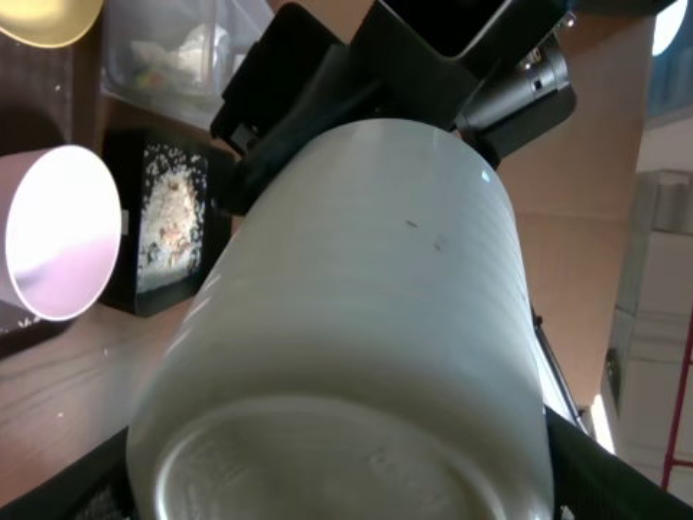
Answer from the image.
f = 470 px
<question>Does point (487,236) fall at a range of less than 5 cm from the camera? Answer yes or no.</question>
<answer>No.</answer>
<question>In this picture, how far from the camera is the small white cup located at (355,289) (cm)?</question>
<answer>About 7 cm.</answer>
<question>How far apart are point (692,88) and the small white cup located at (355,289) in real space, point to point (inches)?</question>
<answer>About 107 in.</answer>
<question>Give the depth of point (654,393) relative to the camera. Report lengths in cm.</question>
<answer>About 275 cm.</answer>
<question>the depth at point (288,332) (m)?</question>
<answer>About 0.06 m.</answer>
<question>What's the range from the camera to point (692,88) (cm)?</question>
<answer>About 213 cm.</answer>
